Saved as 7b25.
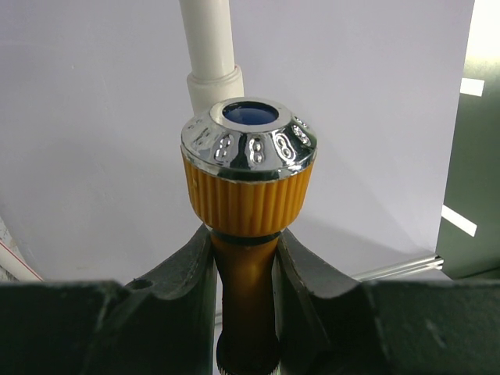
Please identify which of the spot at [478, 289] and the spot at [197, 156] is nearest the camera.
The spot at [478, 289].
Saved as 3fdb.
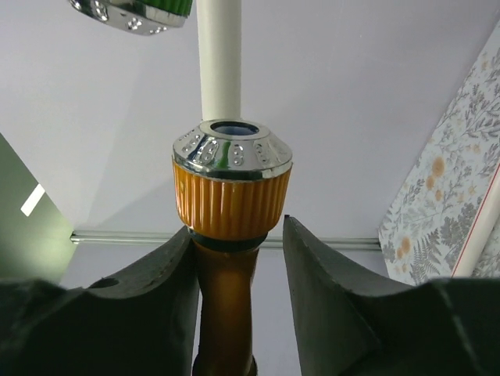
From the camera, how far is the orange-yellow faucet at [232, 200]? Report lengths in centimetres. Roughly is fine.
About 9 cm.
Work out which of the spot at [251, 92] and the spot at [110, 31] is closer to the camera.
The spot at [110, 31].
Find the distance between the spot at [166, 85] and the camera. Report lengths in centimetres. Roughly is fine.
About 56 cm.
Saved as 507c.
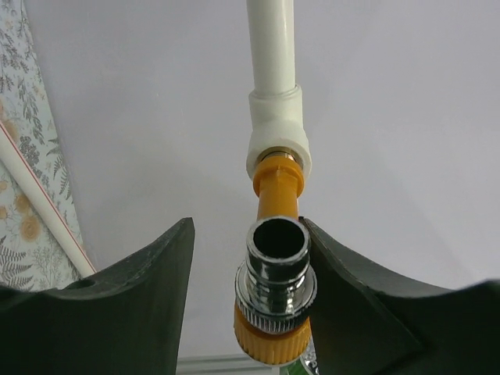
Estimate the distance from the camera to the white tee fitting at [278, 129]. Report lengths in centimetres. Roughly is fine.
About 18 cm.
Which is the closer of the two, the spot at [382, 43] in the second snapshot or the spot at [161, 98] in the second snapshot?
The spot at [382, 43] in the second snapshot.
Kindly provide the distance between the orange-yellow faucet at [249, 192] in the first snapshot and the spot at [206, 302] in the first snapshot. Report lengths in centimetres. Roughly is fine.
About 3 cm.
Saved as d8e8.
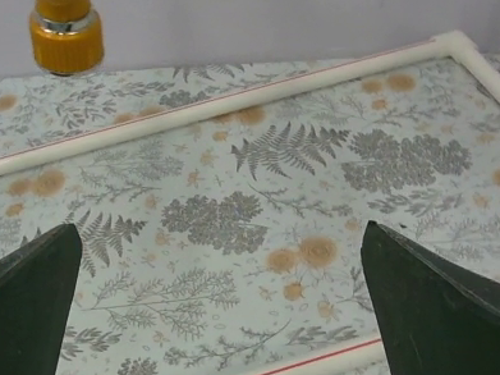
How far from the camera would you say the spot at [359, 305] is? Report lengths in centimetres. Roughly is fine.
About 50 cm.
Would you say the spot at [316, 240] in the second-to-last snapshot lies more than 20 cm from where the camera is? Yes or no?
No.
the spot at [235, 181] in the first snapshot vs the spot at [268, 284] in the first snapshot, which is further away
The spot at [268, 284] in the first snapshot.
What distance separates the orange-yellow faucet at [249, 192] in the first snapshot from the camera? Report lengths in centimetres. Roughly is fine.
About 9 cm.
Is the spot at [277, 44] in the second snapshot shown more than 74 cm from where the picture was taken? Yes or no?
No.
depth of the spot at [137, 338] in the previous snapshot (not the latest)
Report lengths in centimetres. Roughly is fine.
About 7 cm.
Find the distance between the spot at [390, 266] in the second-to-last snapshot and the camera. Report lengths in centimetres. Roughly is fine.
About 62 cm.
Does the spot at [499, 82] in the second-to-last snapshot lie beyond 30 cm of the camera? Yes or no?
Yes.
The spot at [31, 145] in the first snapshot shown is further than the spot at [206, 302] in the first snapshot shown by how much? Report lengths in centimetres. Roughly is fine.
About 42 cm.
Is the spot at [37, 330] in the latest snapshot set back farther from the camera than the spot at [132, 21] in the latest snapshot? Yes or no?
No.
